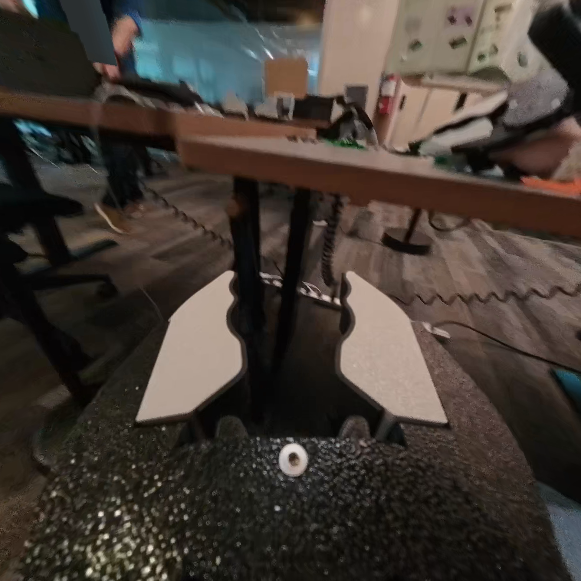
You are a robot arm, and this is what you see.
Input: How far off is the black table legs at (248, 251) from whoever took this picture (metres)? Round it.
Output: It's 0.40 m away.
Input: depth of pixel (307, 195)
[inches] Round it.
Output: I'd say 24 in.
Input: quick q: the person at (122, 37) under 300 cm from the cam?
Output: Yes
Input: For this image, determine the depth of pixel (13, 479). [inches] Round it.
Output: About 21 in.
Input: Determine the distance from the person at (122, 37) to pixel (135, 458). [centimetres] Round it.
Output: It comes to 198 cm.
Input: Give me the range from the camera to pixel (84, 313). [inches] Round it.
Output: The depth is 38 in.
